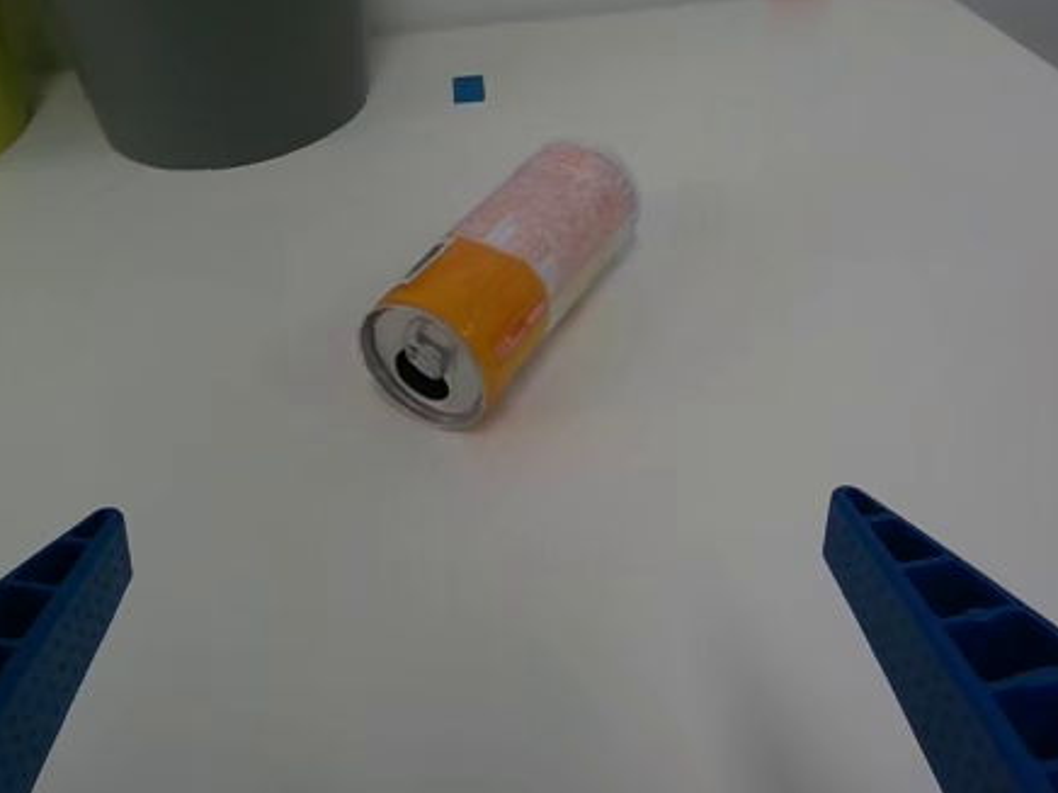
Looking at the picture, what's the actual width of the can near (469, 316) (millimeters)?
51 millimeters
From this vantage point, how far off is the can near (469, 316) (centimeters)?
31.7 centimeters
